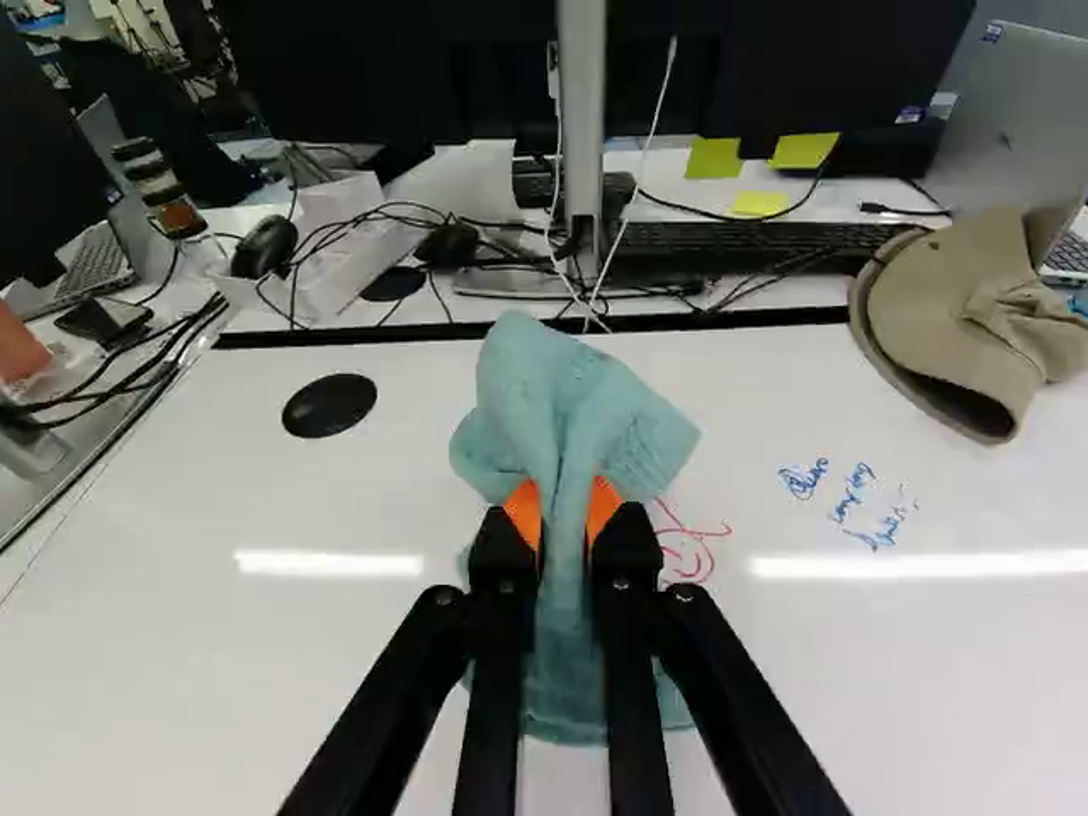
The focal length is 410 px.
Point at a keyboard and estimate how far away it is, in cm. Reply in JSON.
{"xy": [663, 250], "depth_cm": 49.4}
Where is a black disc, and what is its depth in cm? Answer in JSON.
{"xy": [334, 403], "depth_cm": 39.5}
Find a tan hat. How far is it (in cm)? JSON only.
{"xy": [957, 322], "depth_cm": 40.5}
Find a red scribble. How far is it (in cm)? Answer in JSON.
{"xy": [692, 553], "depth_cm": 28.4}
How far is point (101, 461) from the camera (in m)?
0.418
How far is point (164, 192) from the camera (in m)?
0.570
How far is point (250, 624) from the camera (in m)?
0.259
